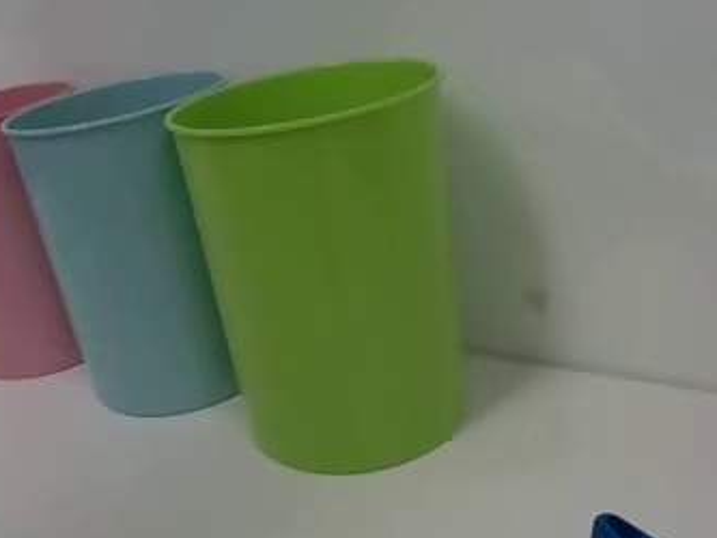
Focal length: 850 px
the light blue bin at (108,196) camera depth: 0.556 meters
the green bin at (324,233) to the light blue bin at (108,196) straight line: 0.171 meters
estimated width of the green bin at (324,233): 0.140 meters
physical length of the green bin at (324,233): 0.267 meters
